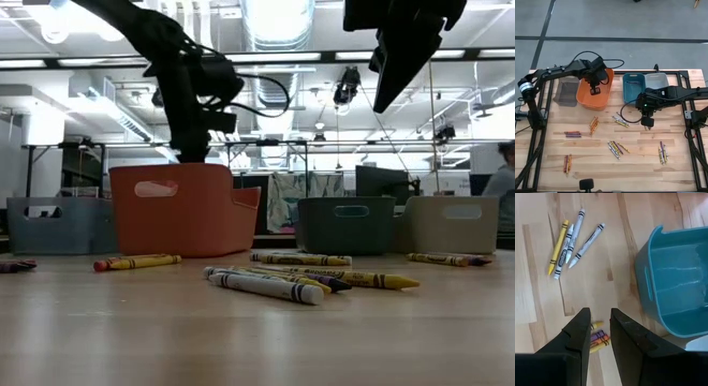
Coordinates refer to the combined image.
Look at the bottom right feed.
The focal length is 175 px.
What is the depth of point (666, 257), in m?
0.29
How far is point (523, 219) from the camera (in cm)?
27.6
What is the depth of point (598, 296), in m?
0.28
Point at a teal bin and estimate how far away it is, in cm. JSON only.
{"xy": [658, 311], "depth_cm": 21.3}
